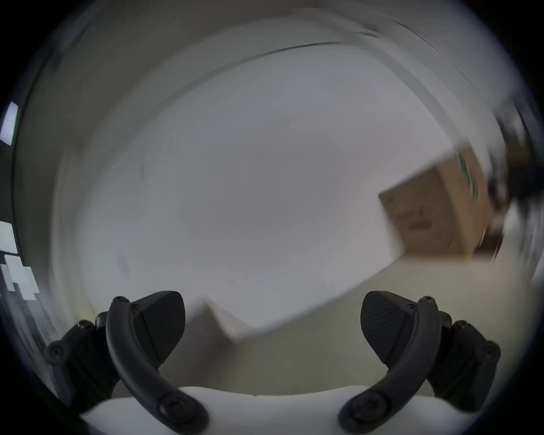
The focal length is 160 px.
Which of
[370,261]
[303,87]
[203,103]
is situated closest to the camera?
[370,261]

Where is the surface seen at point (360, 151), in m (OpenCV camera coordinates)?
(0.664, -0.504, 1.036)

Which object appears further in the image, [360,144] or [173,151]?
[173,151]

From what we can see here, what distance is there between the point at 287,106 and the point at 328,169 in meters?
0.684

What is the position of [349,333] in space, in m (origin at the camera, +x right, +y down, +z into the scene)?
(0.339, 0.505, 0.537)

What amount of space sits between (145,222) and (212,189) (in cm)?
92.5

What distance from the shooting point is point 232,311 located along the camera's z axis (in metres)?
1.091

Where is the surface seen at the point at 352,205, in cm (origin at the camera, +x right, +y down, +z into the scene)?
(54.6, -8.6, 101.8)

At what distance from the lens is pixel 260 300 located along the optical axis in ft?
3.487

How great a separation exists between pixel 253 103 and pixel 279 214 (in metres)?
1.074

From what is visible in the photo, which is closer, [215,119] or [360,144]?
[360,144]

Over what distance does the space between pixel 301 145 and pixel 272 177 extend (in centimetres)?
33.5

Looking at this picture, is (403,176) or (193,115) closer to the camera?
(403,176)

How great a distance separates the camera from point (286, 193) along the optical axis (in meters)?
1.114

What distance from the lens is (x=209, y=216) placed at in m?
1.213

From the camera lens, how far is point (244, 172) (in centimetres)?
119.0

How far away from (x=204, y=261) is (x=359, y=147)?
4.915ft

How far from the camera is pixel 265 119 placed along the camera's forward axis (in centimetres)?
120.0

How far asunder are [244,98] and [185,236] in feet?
4.591

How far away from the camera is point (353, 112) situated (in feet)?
3.496

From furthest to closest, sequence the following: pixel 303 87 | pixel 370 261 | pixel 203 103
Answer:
pixel 203 103 > pixel 303 87 > pixel 370 261

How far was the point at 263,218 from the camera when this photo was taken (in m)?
1.126

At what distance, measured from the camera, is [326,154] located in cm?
108.3
